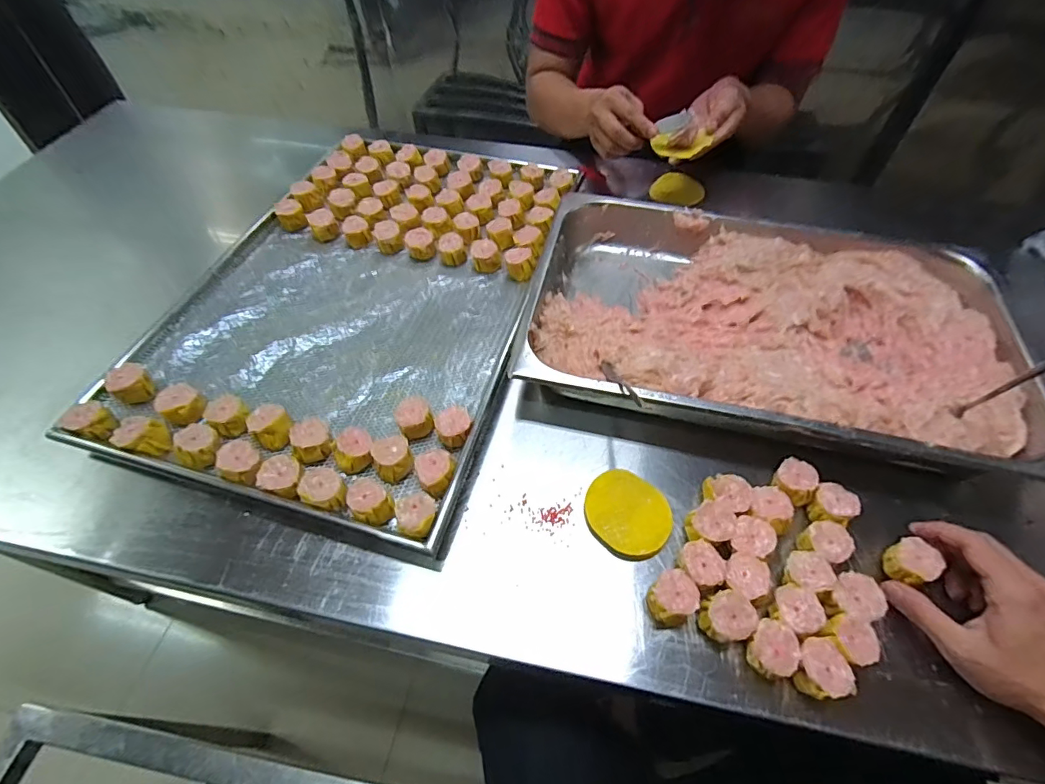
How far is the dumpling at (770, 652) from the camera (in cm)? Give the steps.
Edge pixels: (773, 619), (773, 679)
True size ≈ 4.8 cm
Size in the image = 679 − 619 = 60 px
Focal length ≈ 490 px
Depth = focal length × true size / size in the image = 490 × 4.8 / 60 = 39.2 cm
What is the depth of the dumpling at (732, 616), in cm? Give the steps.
Edge pixels: (697, 616), (759, 616)
True size ≈ 5.1 cm
Size in the image = 759 − 697 = 62 px
Depth = focal length × true size / size in the image = 490 × 5.1 / 62 = 40.3 cm
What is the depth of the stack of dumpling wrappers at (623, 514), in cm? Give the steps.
Edge pixels: (626, 469), (626, 559)
True size ≈ 8.5 cm
Size in the image = 559 − 469 = 90 px
Depth = focal length × true size / size in the image = 490 × 8.5 / 90 = 46.3 cm
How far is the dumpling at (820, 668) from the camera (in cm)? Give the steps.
Edge pixels: (792, 677), (855, 677)
True size ≈ 4.9 cm
Size in the image = 855 − 792 = 63 px
Depth = focal length × true size / size in the image = 490 × 4.9 / 63 = 38.1 cm
